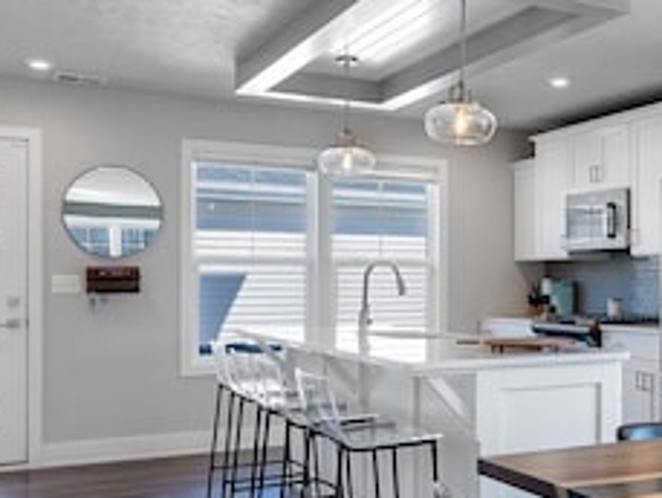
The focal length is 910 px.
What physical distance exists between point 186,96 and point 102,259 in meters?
1.25

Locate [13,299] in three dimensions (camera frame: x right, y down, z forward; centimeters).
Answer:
(-197, 34, 649)

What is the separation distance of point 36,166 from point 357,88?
2.16 metres

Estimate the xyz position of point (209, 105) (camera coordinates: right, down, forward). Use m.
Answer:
(-0.80, -1.00, 6.85)

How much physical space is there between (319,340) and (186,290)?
2302 millimetres

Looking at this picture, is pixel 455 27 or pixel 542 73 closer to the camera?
pixel 455 27

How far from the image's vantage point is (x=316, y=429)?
3.84 m

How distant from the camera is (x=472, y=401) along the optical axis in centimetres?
345

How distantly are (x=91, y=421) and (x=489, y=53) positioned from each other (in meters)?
3.77

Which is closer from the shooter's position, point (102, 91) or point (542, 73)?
point (542, 73)

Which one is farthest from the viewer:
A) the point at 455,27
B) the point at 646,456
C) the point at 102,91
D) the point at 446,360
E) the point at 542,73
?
the point at 102,91

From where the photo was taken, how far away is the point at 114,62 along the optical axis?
19.3 feet

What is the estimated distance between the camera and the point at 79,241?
6.60 metres

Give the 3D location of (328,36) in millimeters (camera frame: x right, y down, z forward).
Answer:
(16, -977, 4367)

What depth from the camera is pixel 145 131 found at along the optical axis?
22.1ft

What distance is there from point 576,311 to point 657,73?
232cm

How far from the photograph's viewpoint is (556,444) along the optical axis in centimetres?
354

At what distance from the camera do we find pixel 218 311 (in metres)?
6.88

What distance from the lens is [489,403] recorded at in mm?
3448

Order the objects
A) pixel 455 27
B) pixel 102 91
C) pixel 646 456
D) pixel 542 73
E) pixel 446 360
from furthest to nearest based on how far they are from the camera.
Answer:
pixel 102 91, pixel 542 73, pixel 455 27, pixel 446 360, pixel 646 456

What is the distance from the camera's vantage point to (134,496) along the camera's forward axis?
545cm

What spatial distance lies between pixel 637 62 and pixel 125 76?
3.23 m
